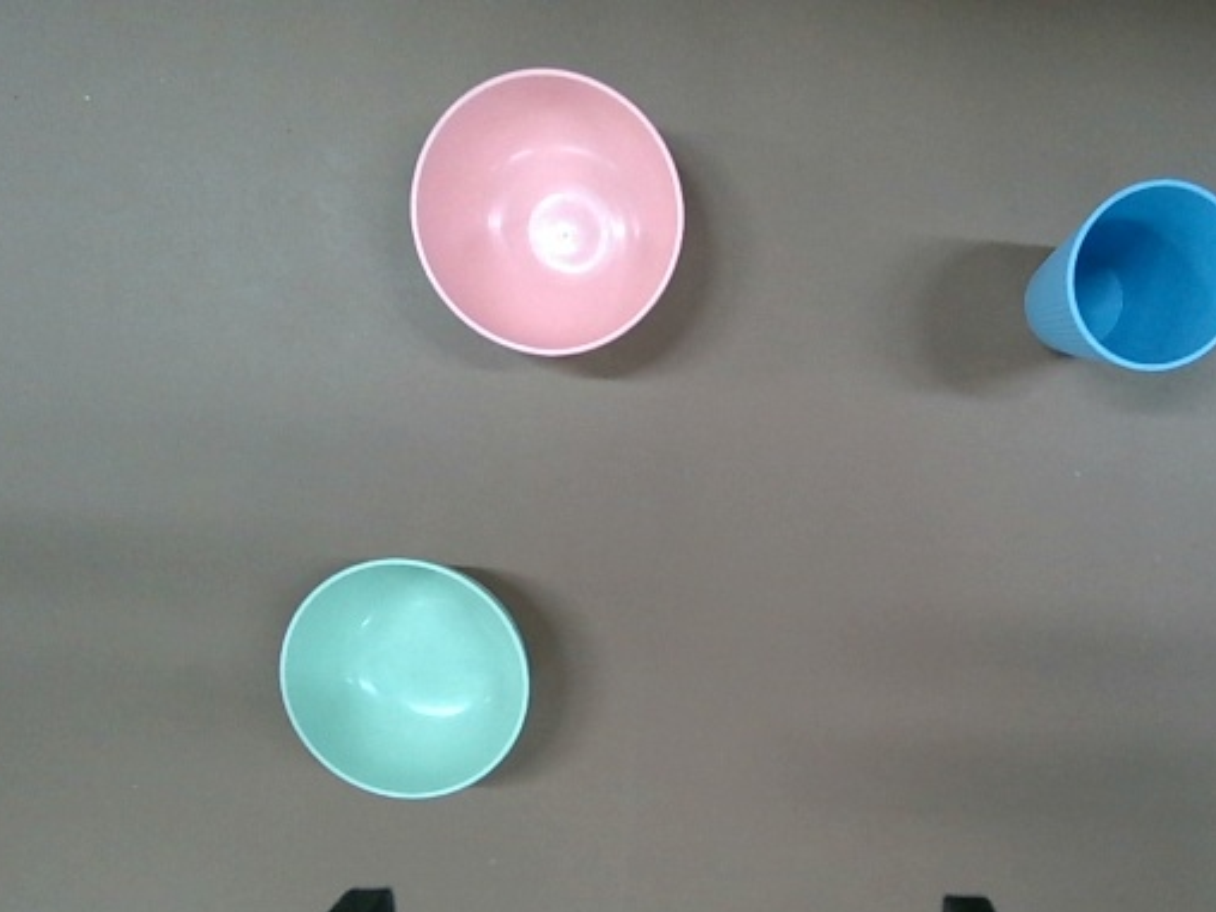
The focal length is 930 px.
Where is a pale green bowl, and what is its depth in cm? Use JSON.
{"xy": [405, 676], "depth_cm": 54.9}
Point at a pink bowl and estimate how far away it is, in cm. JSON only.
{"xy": [549, 202], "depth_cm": 49.7}
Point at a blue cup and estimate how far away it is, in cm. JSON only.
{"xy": [1145, 288], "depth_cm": 48.7}
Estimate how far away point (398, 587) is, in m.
0.52
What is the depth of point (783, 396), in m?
0.53
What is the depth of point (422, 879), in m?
0.58
